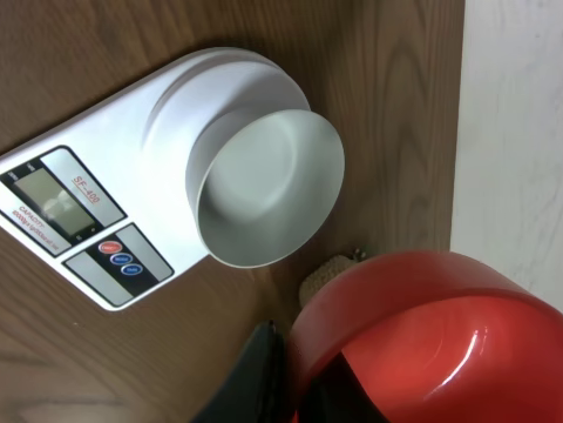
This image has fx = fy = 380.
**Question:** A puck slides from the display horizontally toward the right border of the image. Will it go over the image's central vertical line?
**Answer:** Yes

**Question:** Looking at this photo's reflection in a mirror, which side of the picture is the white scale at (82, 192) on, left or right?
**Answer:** Right

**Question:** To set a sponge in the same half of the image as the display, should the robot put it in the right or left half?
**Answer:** Left

